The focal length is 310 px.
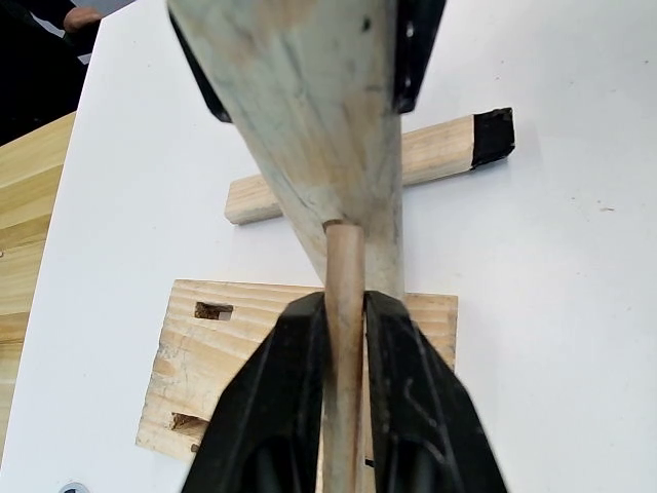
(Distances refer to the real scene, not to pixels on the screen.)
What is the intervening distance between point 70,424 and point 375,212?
1.124 ft

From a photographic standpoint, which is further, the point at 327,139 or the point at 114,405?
the point at 114,405

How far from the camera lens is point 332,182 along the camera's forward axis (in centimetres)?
8.8

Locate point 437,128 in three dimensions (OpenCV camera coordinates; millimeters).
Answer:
(65, -91, 202)

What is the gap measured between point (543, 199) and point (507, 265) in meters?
0.05

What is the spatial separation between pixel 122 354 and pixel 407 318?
0.963 feet

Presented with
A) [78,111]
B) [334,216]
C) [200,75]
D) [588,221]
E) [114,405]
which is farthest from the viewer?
[78,111]

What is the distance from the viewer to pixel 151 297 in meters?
0.28

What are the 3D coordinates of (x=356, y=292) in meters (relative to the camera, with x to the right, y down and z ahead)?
(0.006, 0.007, 0.090)

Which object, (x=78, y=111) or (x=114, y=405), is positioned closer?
(x=114, y=405)

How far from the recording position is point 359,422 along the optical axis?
0.288 ft

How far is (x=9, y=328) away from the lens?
342 millimetres

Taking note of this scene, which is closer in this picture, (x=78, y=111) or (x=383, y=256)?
(x=383, y=256)

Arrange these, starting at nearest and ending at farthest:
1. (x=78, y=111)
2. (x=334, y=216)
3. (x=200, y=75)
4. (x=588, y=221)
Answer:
(x=200, y=75) < (x=334, y=216) < (x=588, y=221) < (x=78, y=111)

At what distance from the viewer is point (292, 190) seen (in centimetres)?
9.4

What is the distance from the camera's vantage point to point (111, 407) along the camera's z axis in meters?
0.27

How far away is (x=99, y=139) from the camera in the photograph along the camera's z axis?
0.36 m

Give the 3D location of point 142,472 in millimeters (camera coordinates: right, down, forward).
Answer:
(-150, 157, 239)

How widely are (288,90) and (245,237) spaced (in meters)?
0.20

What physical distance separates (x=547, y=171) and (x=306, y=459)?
0.22m

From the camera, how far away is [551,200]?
0.19 m

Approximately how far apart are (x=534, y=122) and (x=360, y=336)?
0.20m

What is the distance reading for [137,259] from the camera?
0.30 m
